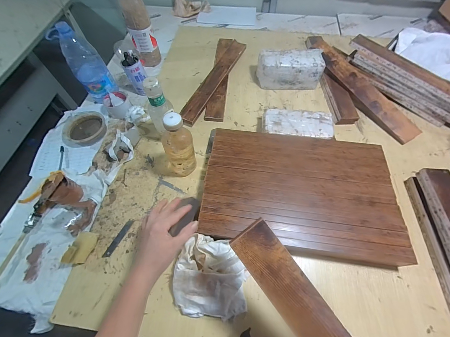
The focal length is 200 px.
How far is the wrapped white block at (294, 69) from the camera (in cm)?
74.0
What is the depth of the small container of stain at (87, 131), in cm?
66.4
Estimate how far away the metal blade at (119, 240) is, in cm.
50.3
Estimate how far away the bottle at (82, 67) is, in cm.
65.9
